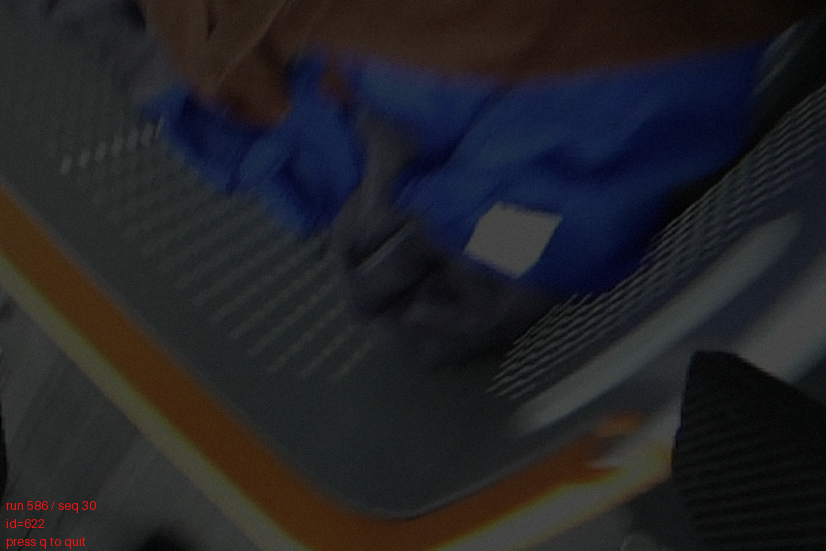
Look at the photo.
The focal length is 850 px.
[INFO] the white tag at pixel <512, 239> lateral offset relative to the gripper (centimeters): 7.3 right
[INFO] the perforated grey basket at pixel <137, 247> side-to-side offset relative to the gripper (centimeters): 8.2 left
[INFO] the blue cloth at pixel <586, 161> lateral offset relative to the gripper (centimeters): 9.7 right
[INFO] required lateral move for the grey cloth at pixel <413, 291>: right
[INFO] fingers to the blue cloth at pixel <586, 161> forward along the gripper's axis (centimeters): 20.5
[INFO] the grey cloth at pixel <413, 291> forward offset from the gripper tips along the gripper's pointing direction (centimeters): 24.6
